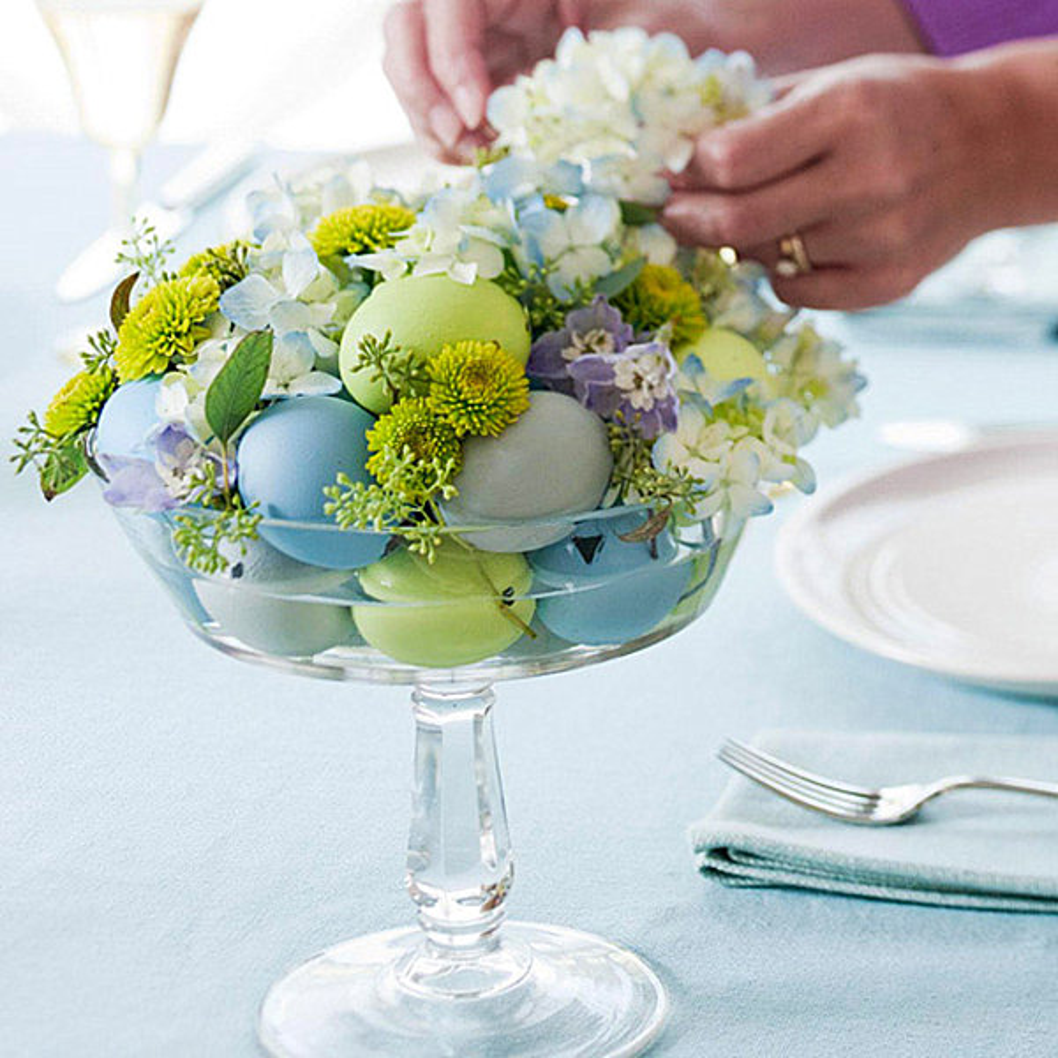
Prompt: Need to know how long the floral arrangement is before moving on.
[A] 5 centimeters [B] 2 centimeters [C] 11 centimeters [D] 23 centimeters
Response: D

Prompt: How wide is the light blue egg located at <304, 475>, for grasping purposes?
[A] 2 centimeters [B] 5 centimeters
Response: B

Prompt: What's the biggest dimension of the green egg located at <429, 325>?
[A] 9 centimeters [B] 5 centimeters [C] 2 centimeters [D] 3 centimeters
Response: B

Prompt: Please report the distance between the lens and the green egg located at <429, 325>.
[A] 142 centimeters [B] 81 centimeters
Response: B

